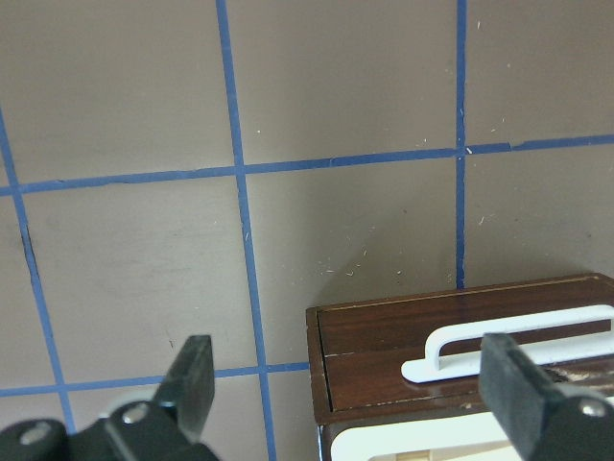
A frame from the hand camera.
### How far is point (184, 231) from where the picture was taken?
49.0 centimetres

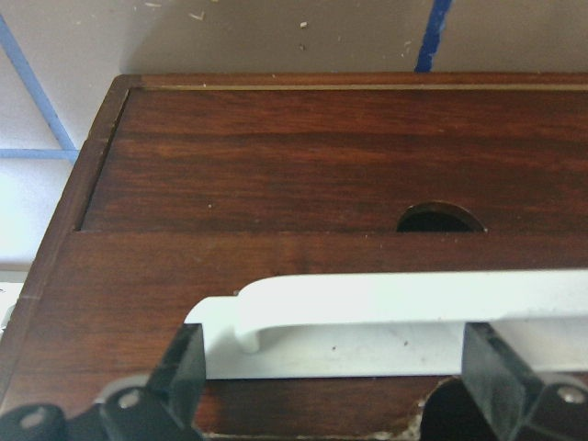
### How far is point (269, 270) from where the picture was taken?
17.4 centimetres

